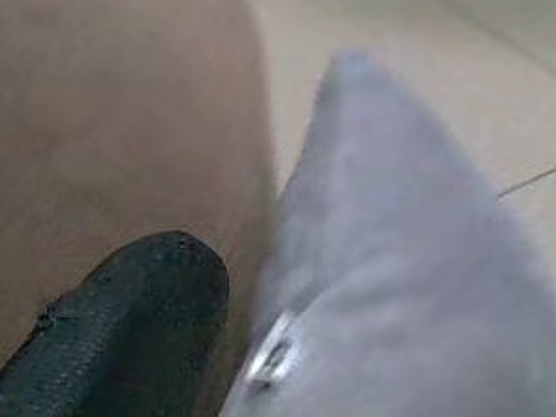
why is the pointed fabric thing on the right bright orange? it isn't orange, it's a pale grey with a slight purple tint.
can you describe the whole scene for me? it's a blurry close-up with a pale grey, pointed piece of fabric on the right, which looks like the corner of a pillow or cushion. a dark, rounded, textured finger pokes in from the lower left in front of a smooth brownish surface. behind them is a beige surface with thin lines, probably a tiled floor.
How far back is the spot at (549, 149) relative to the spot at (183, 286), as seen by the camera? 77.9 cm
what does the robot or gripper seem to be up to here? it seems to be handling or moving in close on a soft grey fabric item, though the exact task isn't clear.
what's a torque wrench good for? it lets you tighten a bolt or nut to a specific torque so it's not too loose or too tight.
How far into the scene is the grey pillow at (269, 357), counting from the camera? 22.7 cm
